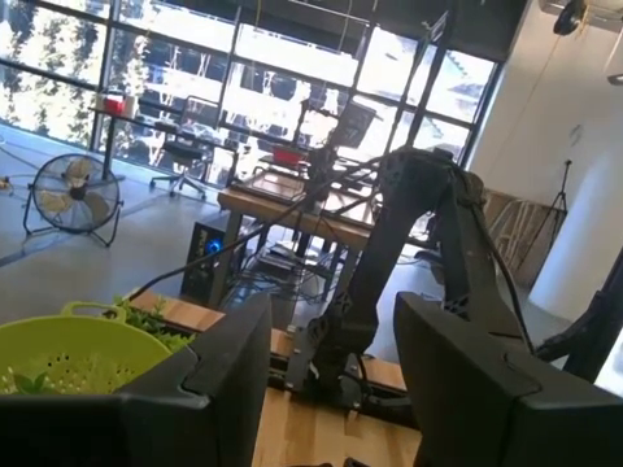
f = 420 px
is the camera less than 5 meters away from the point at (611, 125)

yes

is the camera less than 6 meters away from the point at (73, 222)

yes

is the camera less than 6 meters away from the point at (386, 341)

yes

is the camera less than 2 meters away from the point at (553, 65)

no

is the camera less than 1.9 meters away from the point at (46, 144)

no

